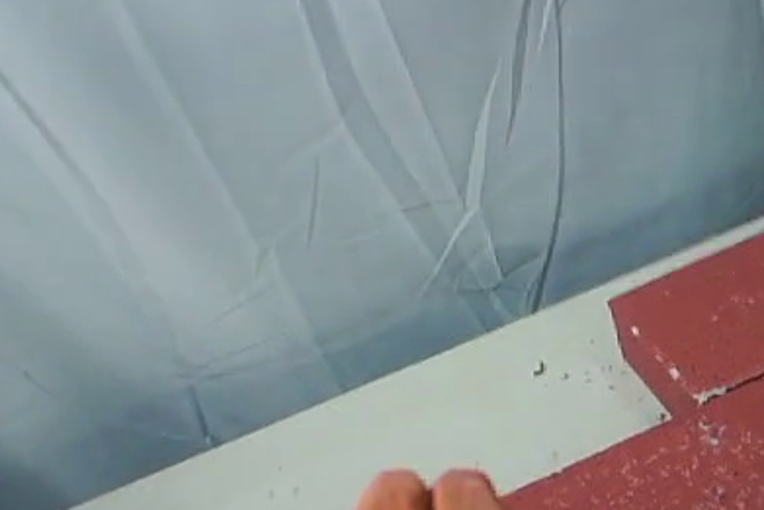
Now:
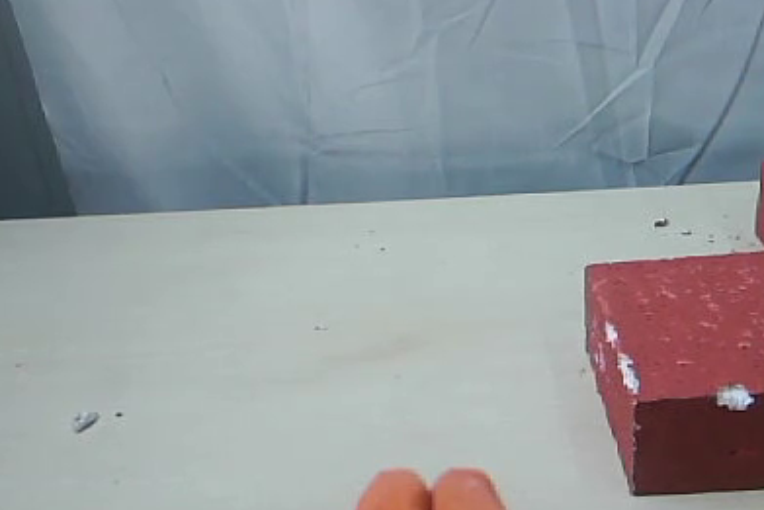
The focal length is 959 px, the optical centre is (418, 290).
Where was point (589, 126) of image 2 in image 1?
[442, 271]
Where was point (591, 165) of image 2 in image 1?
[456, 301]
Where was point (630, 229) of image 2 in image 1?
[515, 384]
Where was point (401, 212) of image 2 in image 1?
[300, 431]
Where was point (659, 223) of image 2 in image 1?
[537, 372]
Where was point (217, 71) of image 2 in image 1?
[76, 348]
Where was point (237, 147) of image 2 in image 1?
[121, 404]
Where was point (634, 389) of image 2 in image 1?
out of view
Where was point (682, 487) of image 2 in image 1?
out of view
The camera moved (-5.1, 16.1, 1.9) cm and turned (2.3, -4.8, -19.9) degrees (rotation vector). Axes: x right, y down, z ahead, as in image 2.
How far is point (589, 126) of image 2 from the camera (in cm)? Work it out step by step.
In image 1: (442, 271)
Lens distortion: small
Without the rotation = (442, 271) rotated by (-2.3, 4.8, 19.9) degrees = (520, 332)
Shift in y = 332 - 126 = 206 px
Pixels from centre = 332 - 290 = 42 px
Depth = (focal length * move down - pixels from centre * move ahead) / shift = (959 * 16.1 - 42 * 1.9) / 206 = (15439.9 - 79.8) / 206 = 15360.1 / 206 = 74.6 cm
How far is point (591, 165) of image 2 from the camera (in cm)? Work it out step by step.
In image 1: (456, 301)
Lens distortion: small
Without the rotation = (456, 301) rotated by (-2.3, 4.8, 19.9) degrees = (523, 365)
Shift in y = 365 - 165 = 200 px
Pixels from centre = 365 - 290 = 75 px
Depth = (focal length * move down - pixels from centre * move ahead) / shift = (959 * 16.1 - 75 * 1.9) / 200 = (15439.9 - 142.5) / 200 = 15297.4 / 200 = 76.5 cm
